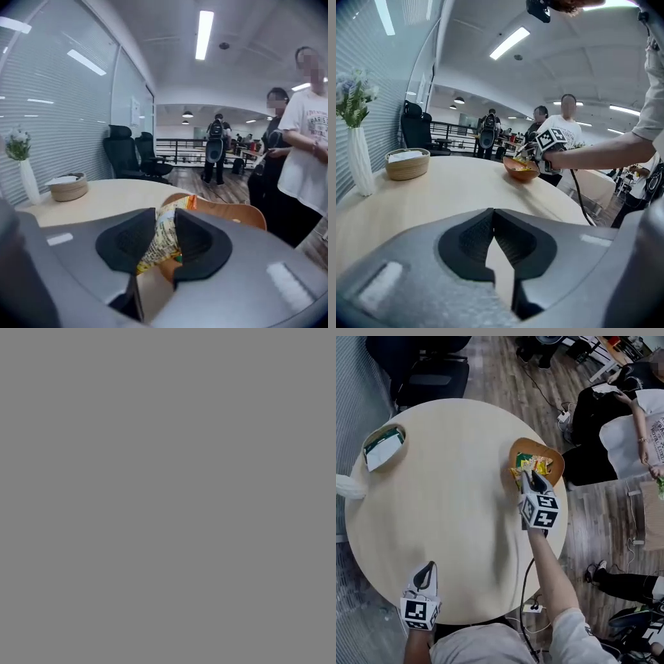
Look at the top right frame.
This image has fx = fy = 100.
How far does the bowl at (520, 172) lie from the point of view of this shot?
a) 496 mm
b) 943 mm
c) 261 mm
a
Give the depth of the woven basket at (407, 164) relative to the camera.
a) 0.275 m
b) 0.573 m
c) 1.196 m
a
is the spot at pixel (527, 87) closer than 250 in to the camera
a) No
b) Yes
b
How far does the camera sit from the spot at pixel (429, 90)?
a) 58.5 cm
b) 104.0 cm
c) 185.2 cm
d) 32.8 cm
c
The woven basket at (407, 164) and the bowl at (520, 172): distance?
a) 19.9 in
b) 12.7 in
a
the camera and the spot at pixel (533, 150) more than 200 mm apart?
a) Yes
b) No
a
